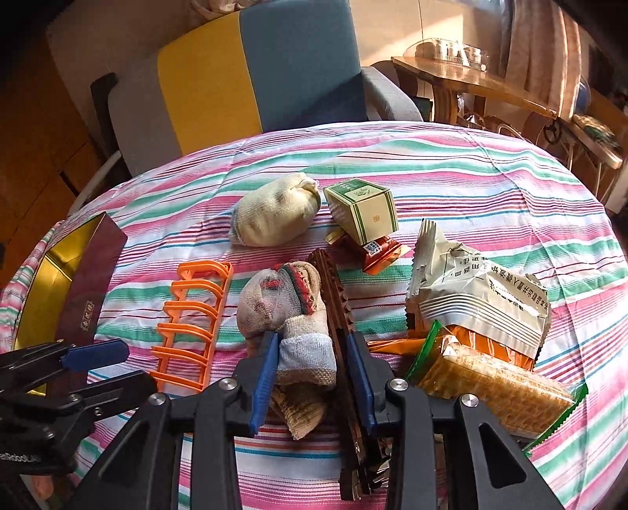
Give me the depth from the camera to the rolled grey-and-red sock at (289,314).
12.2 cm
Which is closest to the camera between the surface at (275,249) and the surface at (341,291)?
the surface at (341,291)
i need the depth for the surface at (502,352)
7.9 cm
